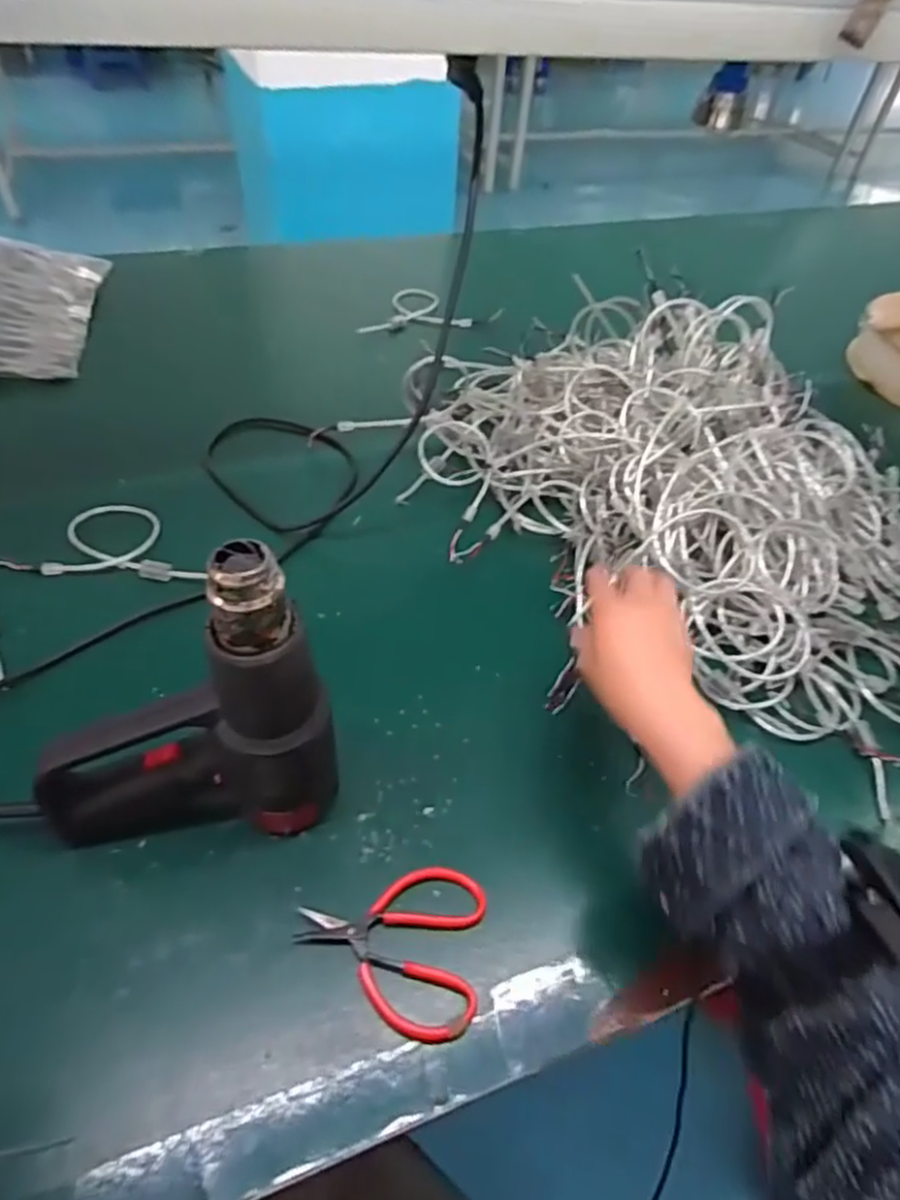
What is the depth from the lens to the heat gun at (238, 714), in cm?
40.3
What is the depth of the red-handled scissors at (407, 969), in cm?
42.0
